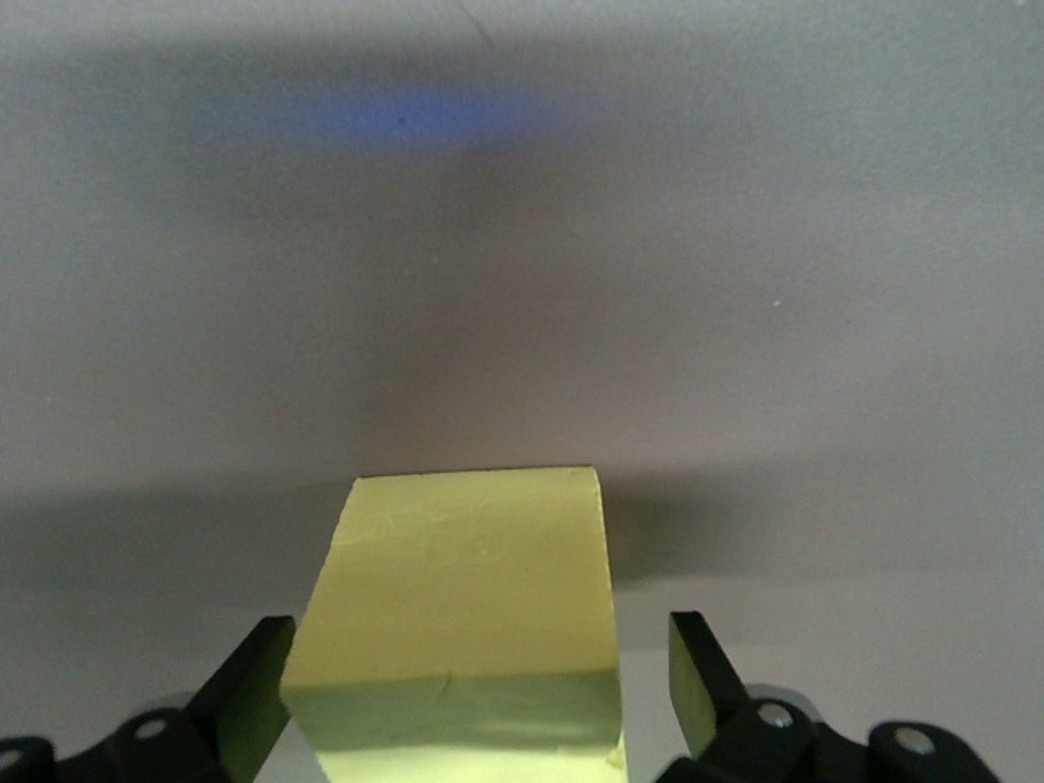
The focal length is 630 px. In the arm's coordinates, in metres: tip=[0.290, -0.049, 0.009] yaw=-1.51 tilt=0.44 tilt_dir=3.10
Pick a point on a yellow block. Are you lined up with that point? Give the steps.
Yellow block: at (465, 612)
Where the gripper would land: (489, 577)
Gap right in the image ≈ 0.000 m
Gap up in the image ≈ 0.038 m, after correcting for the viewing angle (in raw pixels, the point is below the landing spot)
Image right, in the arm's axes = (cos(yaw), sin(yaw)) = (cos(-1.51), sin(-1.51)) = (0.061, -0.998)
Image up, in the arm's axes = (-sin(yaw), cos(yaw)) = (0.998, 0.061)
Move = gap right * image right + gap up * image up = 0.000 * (0.061, -0.998) + 0.038 * (0.998, 0.061) = (0.038, 0.002) m
Target = tip + move = (0.290, -0.049) + (0.038, 0.002) = (0.328, -0.047) m
Length of the move = sqrt(0.038^2 + 0.002^2) = 0.038 m
Lined up (within 0.02 m)? 0.038 >= 0.02, so no
